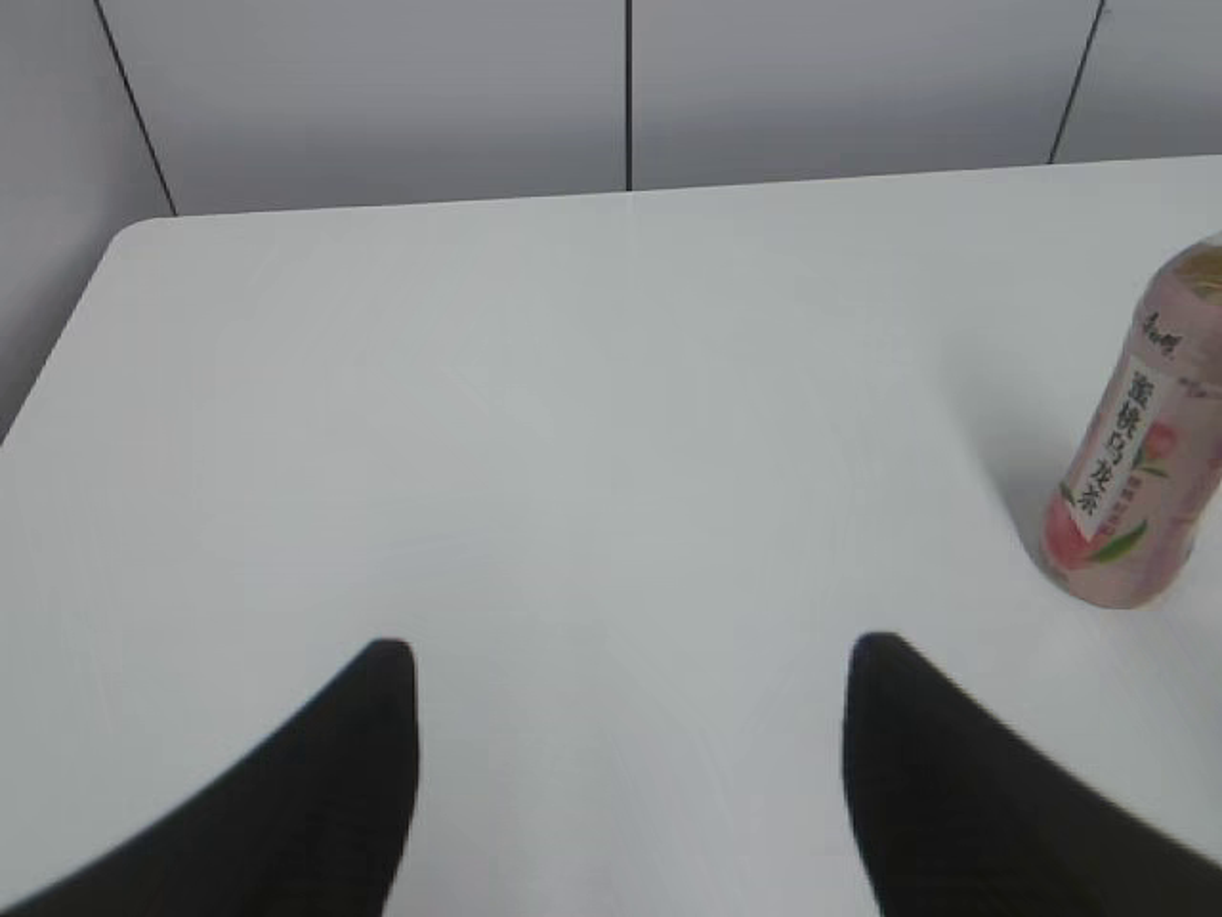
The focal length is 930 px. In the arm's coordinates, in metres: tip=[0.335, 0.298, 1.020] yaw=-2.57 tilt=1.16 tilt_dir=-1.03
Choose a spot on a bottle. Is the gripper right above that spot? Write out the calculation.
Bottle: at (1144, 461)
Spot straight below the gripper: below the image
Gap right in the image ≈ 0.207 m
Gap up in the image ≈ 0.188 m
Image right, in the arm's axes = (cos(yaw), sin(yaw)) = (cos(-2.57), sin(-2.57)) = (-0.841, -0.541)
Image up, in the arm's axes = (-sin(yaw), cos(yaw)) = (0.541, -0.841)
Move = gap right * image right + gap up * image up = 0.207 * (-0.841, -0.541) + 0.188 * (0.541, -0.841) = (-0.072, -0.270) m
New position = tip + move = (0.335, 0.298) + (-0.072, -0.270) = (0.263, 0.028) m
Distance to move = sqrt((-0.072)^2 + (-0.270)^2) = 0.279 m
Lined up (within 0.02 m)? 0.279 >= 0.02, so no
